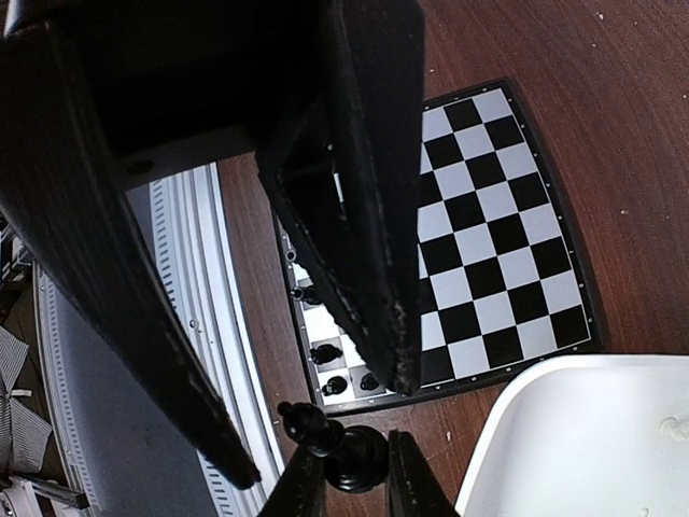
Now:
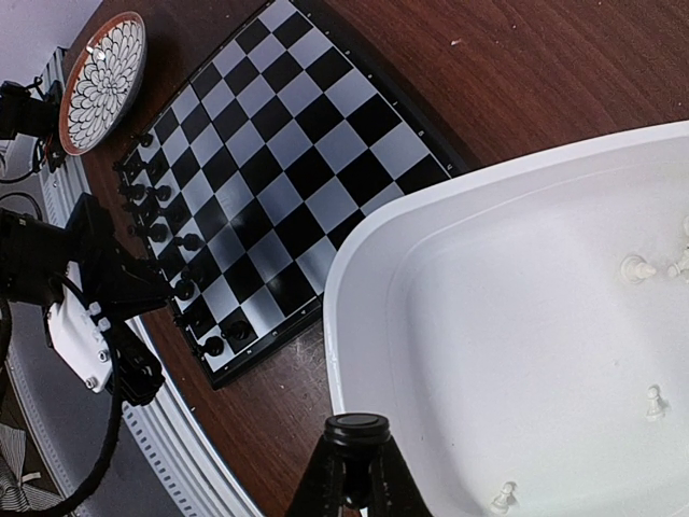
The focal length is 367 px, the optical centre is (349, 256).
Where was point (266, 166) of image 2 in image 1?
[448, 254]
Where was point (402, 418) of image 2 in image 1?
[485, 488]
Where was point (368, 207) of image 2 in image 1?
[523, 327]
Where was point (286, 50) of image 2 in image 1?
[494, 151]
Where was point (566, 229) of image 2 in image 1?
[640, 388]
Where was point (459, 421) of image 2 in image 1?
[514, 497]
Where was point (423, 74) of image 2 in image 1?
[594, 230]
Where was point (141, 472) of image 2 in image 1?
[180, 452]
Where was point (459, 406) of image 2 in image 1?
[519, 487]
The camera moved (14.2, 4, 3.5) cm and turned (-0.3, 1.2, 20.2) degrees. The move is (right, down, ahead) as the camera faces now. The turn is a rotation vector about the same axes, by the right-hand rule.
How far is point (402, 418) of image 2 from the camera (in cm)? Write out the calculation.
Same point in image 1: (485, 488)
Lens distortion: too large to triangulate
Depth ≈ 23.2 cm
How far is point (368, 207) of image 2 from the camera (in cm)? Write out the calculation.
Same point in image 1: (523, 327)
Lens distortion: too large to triangulate
Depth ≈ 25.5 cm
